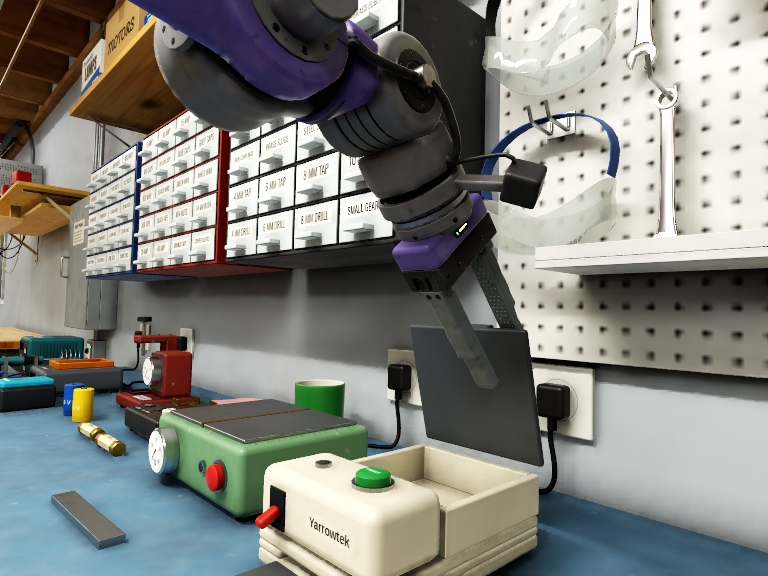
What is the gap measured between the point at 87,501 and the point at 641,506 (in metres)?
0.599

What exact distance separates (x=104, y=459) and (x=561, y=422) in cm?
60.8

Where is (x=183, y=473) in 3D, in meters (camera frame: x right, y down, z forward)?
(-0.231, 0.214, 0.590)

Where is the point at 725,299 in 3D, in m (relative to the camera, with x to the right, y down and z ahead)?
(0.326, 0.011, 0.489)

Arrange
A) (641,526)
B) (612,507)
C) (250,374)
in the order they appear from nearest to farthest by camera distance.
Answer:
(641,526) < (612,507) < (250,374)

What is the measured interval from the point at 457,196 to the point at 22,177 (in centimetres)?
264.1

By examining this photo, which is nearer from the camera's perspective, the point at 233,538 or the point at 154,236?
the point at 233,538

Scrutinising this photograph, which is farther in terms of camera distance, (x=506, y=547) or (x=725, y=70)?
(x=725, y=70)

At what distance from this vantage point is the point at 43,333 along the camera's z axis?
288.8 centimetres

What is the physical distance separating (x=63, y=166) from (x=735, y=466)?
313.9cm

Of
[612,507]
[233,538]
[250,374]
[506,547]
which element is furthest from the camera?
[250,374]

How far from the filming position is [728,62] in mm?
497

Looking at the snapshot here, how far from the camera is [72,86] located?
2669 mm

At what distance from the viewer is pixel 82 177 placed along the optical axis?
241.9 cm

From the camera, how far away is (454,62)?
68.4 cm

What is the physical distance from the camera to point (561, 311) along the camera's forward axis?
60.9cm

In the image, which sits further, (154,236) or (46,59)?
(46,59)

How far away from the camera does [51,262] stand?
2828 millimetres

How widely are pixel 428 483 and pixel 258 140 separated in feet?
2.007

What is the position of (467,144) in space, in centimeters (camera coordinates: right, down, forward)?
(11.4, -19.6, 70.1)

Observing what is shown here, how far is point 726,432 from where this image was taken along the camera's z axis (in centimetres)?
50.3

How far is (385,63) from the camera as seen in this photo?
0.991 ft

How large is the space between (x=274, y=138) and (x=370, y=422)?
0.497 metres
